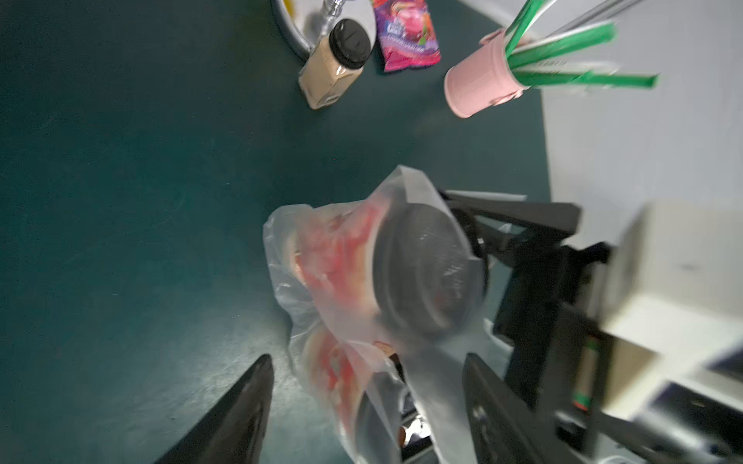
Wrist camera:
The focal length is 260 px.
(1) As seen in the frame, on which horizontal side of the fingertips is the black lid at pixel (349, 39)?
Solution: left
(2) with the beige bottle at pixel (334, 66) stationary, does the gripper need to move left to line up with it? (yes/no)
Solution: yes
